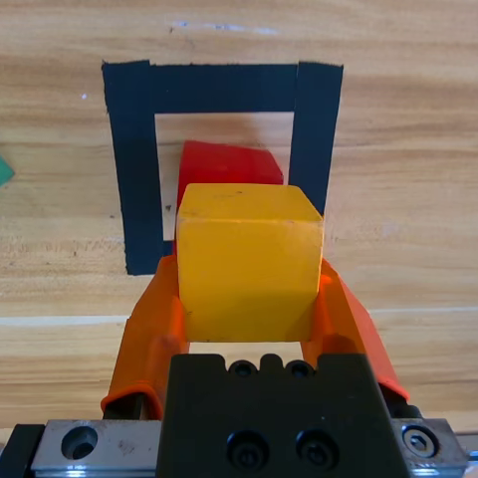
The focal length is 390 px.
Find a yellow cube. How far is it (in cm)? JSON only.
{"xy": [248, 238], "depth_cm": 11.3}
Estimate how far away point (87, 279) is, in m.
0.21
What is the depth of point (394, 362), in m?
0.25
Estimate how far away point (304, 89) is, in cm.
17.1
